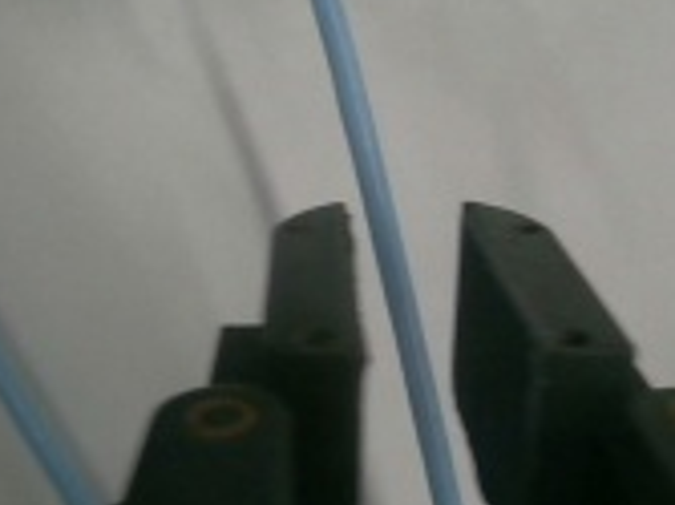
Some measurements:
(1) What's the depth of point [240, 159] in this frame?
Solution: about 18.5 cm
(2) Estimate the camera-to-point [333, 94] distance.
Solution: about 18.8 cm
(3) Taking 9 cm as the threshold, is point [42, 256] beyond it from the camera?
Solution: yes
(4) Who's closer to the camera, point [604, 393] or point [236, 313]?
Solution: point [604, 393]
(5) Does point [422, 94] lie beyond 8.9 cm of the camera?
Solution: yes
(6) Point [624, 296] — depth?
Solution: about 18.6 cm
